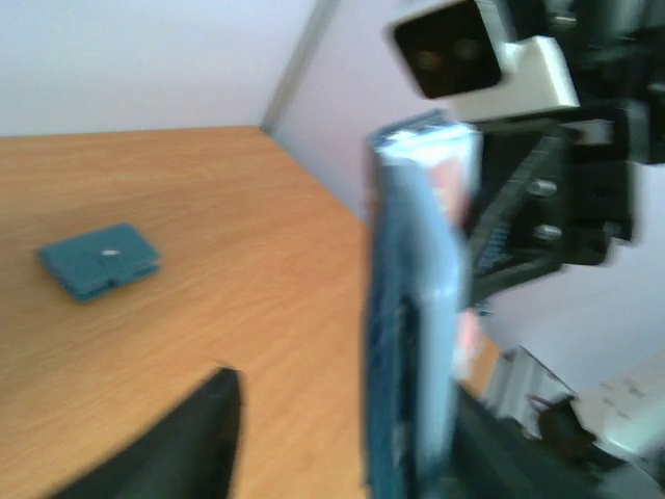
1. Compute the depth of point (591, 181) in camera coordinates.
0.169 m
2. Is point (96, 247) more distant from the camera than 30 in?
no
